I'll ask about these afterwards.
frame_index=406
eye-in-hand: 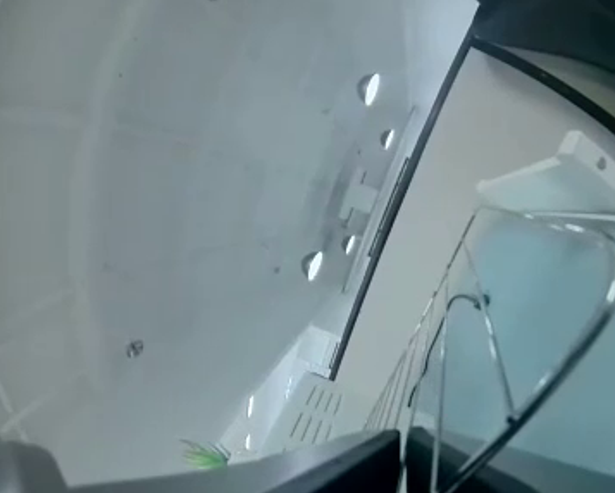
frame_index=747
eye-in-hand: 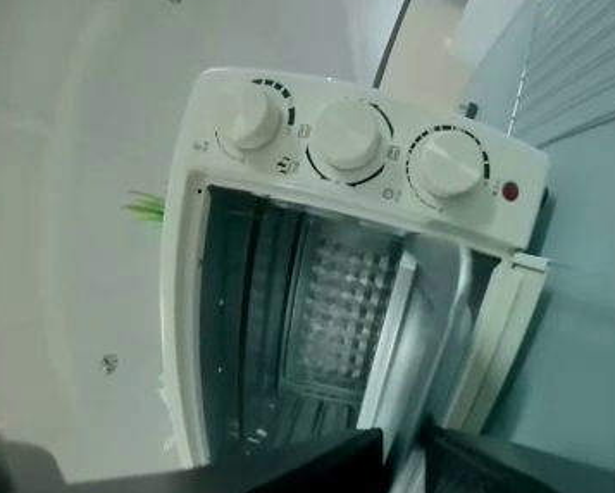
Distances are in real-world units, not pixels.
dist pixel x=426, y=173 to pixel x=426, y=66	0.81 m
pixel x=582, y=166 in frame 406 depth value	0.14 m
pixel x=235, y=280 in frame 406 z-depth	4.47 m
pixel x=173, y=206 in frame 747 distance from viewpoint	0.19 m
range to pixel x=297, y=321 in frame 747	0.44 m
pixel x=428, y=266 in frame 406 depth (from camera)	0.67 m
